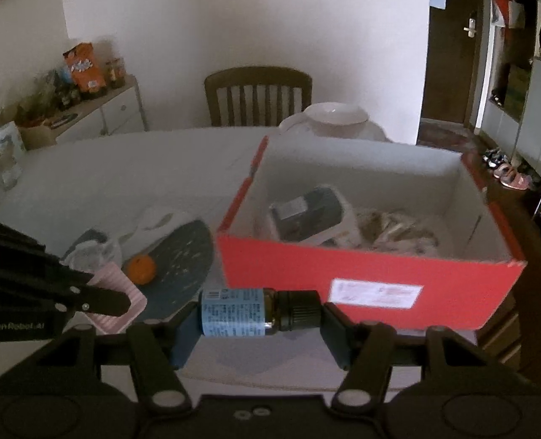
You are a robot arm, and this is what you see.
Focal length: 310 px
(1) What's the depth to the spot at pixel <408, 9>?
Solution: About 97.1 centimetres.
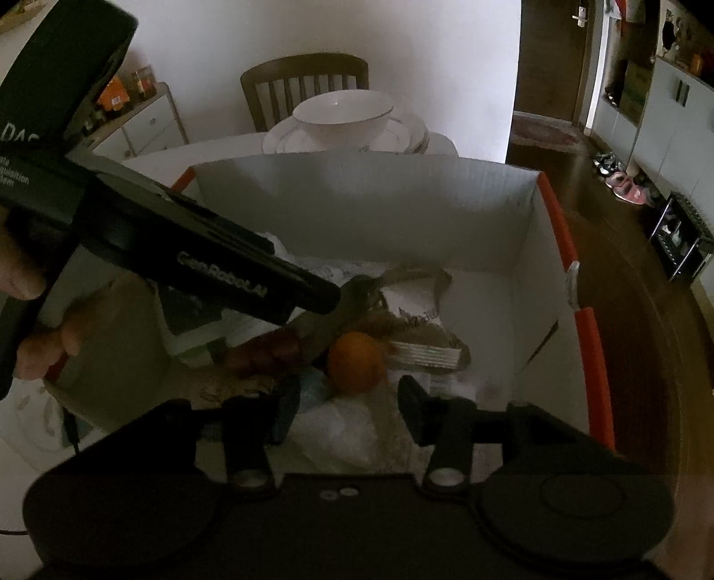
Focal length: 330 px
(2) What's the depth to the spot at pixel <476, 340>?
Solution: About 24.2 centimetres.
